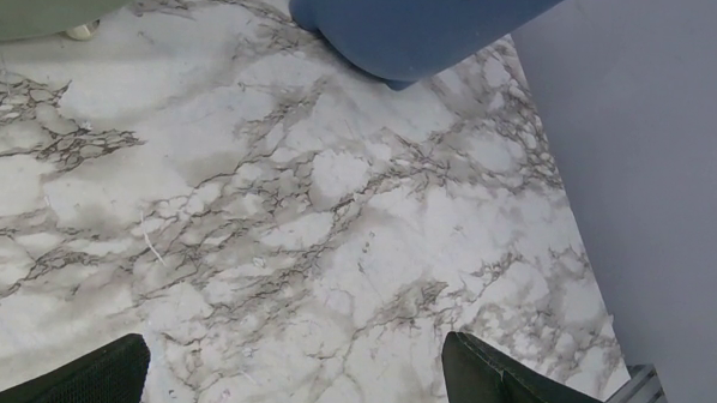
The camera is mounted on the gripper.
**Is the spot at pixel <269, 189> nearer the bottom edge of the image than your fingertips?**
No

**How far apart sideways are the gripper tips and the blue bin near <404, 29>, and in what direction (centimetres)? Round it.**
Right by 8 centimetres

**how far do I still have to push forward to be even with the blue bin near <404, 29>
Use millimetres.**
343 millimetres

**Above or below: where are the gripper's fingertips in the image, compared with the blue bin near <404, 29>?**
Below

